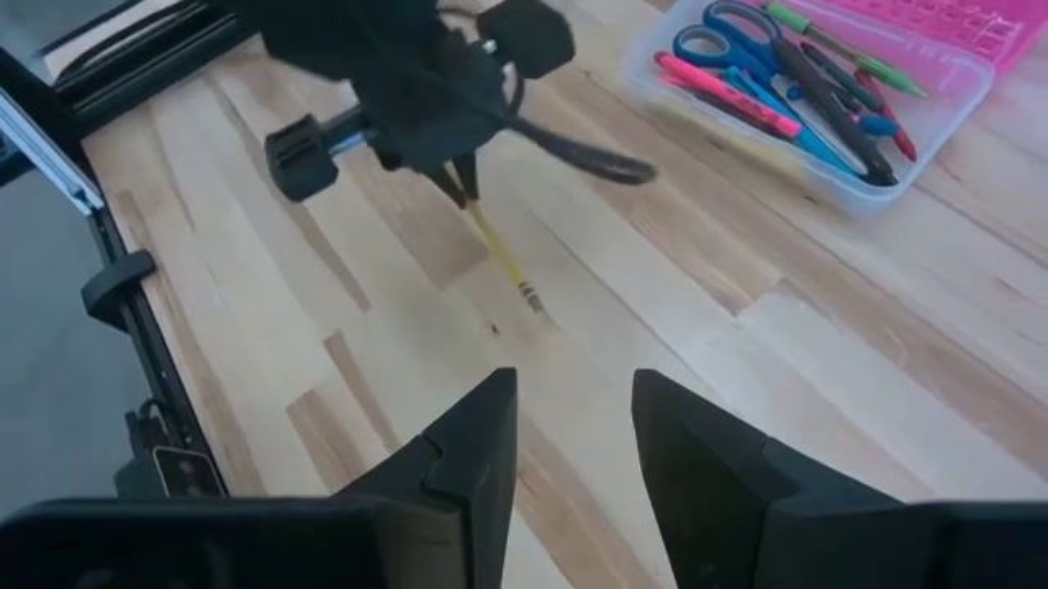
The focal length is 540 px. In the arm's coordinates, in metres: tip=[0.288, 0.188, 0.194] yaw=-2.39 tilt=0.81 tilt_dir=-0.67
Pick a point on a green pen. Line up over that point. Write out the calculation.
Green pen: at (889, 74)
Where the gripper would land: (604, 492)
Error right in the picture ≈ 0.220 m
Error up in the picture ≈ 0.279 m
Picture right, in the arm's axes = (cos(yaw), sin(yaw)) = (cos(-2.39), sin(-2.39)) = (-0.731, -0.683)
Picture up, in the arm's axes = (-sin(yaw), cos(yaw)) = (0.683, -0.731)
Move = error right × picture right + error up × picture up = 0.220 × (-0.731, -0.683) + 0.279 × (0.683, -0.731) = (0.030, -0.354) m
Target = tip + move = (0.288, 0.188) + (0.030, -0.354) = (0.318, -0.166) m
Length of the move = √(0.030² + (-0.354)²) = 0.355 m
Lined up before moving (within 0.02 m)? 0.355 ≥ 0.02, so no
